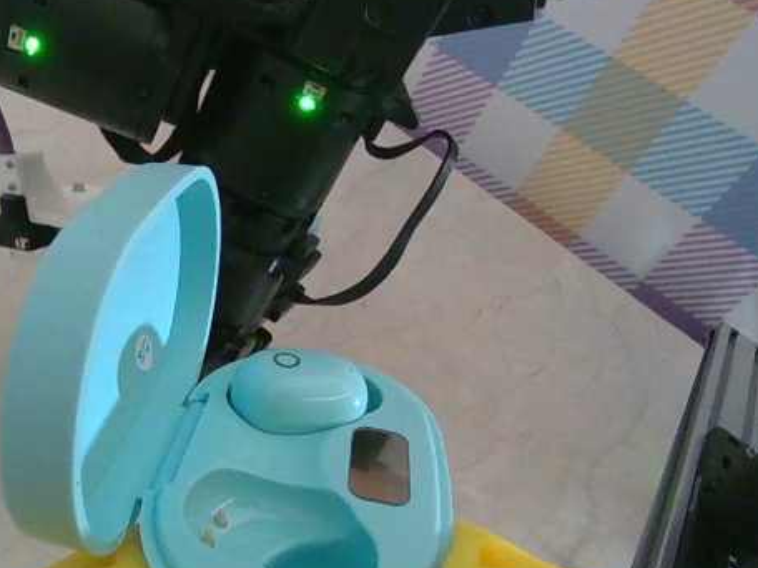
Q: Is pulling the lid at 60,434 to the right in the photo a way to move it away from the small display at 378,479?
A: No
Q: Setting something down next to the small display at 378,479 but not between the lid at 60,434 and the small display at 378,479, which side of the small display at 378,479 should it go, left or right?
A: Right
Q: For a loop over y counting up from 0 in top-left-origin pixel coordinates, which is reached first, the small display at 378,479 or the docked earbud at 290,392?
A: The docked earbud
